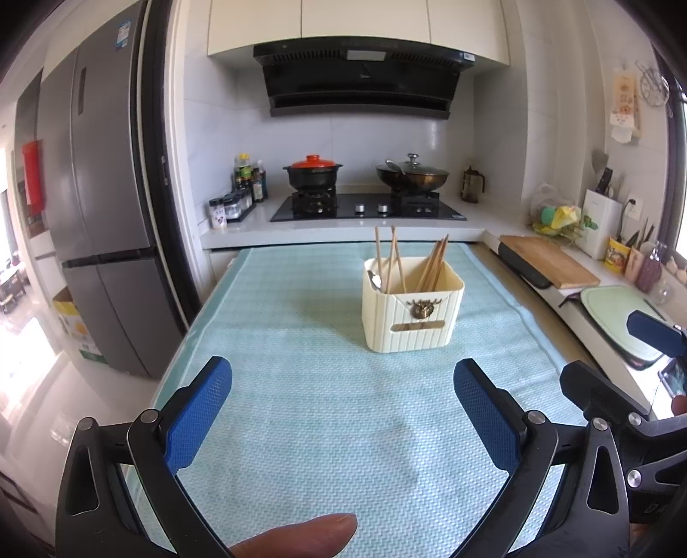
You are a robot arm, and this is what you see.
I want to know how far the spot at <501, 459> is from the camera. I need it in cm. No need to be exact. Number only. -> 6
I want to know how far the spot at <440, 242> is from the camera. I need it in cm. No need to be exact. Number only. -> 50
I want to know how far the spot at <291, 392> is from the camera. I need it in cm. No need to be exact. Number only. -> 39
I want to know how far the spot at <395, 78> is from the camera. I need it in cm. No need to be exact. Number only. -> 93
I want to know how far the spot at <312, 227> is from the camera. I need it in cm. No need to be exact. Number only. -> 87
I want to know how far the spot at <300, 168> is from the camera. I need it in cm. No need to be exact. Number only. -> 98
